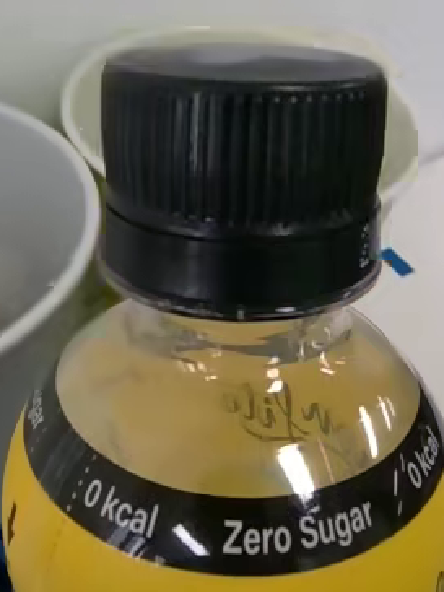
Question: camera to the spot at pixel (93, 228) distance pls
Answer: From the viewpoint of this photo, the spot at pixel (93, 228) is 11.1 inches away.

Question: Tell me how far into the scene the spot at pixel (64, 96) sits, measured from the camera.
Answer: The spot at pixel (64, 96) is at a depth of 13.7 inches.

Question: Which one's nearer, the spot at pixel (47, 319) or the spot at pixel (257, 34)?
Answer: Between the spot at pixel (47, 319) and the spot at pixel (257, 34), the one closer to the camera is the spot at pixel (47, 319).

